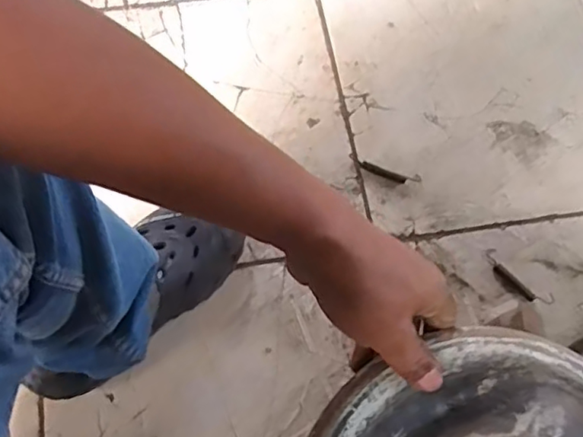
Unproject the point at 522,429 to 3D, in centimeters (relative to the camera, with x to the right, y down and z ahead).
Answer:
(14.6, 13.3, 37.1)

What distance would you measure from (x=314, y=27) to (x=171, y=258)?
409 mm

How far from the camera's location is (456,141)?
0.778 metres

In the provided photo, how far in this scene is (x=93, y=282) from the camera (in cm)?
46.5

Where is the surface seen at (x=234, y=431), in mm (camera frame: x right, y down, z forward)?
(-62, 231, 637)

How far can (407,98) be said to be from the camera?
791mm

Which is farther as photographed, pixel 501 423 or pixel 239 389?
pixel 239 389

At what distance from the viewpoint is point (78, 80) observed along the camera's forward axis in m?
0.230

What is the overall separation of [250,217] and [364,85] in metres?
0.553

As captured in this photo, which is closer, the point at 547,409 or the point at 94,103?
the point at 94,103

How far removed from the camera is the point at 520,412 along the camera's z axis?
14.81 inches

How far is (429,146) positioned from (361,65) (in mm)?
149

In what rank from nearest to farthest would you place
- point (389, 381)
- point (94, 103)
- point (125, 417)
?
point (94, 103) < point (389, 381) < point (125, 417)

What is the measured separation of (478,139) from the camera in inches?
30.69

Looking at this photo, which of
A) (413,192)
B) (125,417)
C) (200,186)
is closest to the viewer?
(200,186)

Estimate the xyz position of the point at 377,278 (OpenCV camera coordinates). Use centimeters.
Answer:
(4.4, 3.1, 30.2)

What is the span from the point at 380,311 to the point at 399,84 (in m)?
0.549

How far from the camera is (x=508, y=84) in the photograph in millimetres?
807

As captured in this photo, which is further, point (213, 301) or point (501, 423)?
point (213, 301)

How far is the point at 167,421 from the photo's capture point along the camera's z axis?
0.640 metres

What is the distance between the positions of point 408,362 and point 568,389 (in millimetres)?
128

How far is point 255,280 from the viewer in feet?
2.312

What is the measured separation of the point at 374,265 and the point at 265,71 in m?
0.561
